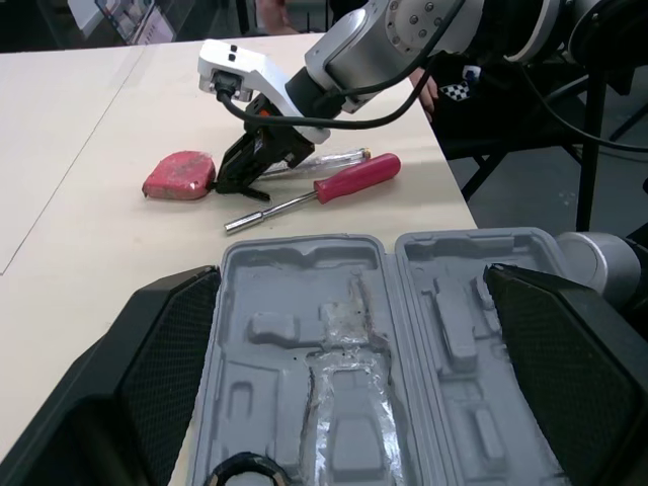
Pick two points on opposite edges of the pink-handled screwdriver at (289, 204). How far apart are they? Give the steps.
Actual span ≈ 17.3 cm
Edge pixels: (226, 230), (399, 161)
Apparent span = sqrt((399 - 226)^2 + (230 - 161)^2) = 186 px
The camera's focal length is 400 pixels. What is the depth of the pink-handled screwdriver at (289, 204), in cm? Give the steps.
Depth = focal length * actual span / apparent span = 400 * 17.3 / 186 = 37.2 cm
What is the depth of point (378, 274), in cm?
29.3
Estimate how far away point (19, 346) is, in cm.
28.3
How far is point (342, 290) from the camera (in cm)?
29.0
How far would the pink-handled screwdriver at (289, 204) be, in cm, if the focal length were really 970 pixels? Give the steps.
Depth = focal length * actual span / apparent span = 970 * 17.3 / 186 = 90.2 cm
